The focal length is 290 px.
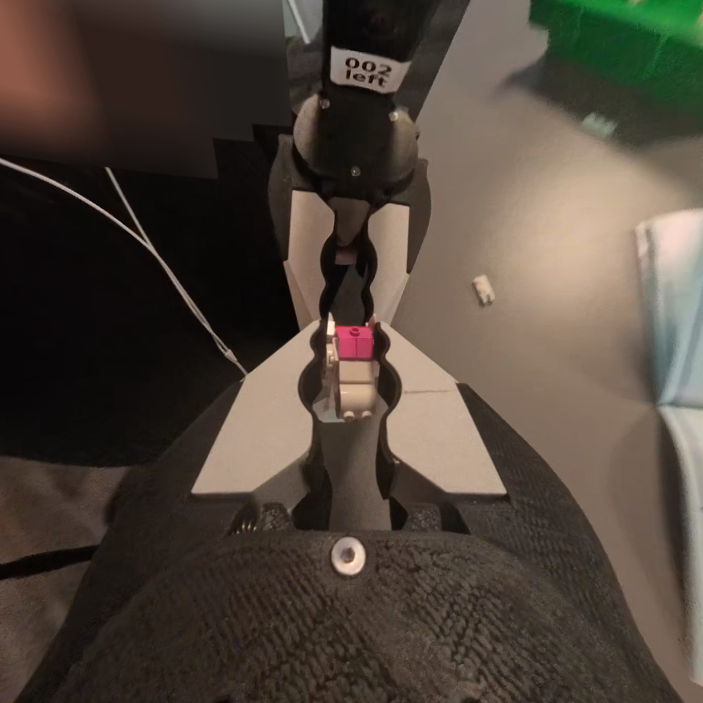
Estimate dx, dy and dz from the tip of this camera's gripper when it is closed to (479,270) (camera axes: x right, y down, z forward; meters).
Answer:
(0.102, -0.051, 0.081)

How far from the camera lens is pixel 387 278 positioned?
170mm

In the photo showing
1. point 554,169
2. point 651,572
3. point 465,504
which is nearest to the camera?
point 465,504

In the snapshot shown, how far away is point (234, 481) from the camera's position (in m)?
0.07

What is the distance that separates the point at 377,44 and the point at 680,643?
11.84 inches

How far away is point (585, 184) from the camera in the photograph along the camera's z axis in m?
0.23

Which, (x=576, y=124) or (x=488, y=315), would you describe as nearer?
(x=488, y=315)

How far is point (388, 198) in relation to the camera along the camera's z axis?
0.18 metres

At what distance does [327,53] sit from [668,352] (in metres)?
0.24

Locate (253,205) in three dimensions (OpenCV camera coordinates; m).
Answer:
(-0.080, -0.119, 0.240)

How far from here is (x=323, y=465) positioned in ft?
0.71

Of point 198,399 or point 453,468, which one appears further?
point 198,399

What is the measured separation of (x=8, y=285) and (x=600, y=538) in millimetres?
333

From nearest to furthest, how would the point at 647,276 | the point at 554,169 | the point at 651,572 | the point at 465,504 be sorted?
the point at 465,504
the point at 651,572
the point at 647,276
the point at 554,169

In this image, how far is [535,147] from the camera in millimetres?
258

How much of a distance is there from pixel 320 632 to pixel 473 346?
20.0 centimetres

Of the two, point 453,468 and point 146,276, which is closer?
point 453,468

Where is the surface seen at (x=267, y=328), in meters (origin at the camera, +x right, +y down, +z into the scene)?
(-0.078, -0.021, 0.273)

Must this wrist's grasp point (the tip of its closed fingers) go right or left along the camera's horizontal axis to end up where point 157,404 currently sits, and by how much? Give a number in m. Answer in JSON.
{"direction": "left", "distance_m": 0.147}

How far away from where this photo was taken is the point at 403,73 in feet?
0.49

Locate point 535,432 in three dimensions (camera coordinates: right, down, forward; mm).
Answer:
(113, 50, 182)

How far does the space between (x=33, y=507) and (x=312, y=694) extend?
2130mm

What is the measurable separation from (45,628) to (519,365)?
6.268ft

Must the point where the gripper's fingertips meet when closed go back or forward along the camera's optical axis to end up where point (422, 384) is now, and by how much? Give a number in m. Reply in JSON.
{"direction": "back", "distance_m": 0.059}

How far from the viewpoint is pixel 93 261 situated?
0.563 feet

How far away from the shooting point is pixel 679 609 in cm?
13.7

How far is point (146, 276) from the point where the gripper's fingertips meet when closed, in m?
0.14
